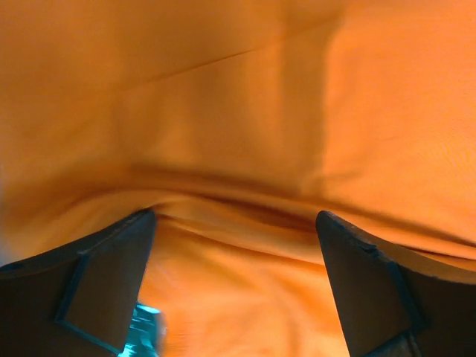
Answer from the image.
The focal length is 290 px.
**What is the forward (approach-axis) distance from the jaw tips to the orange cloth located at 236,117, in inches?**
1.1in more.

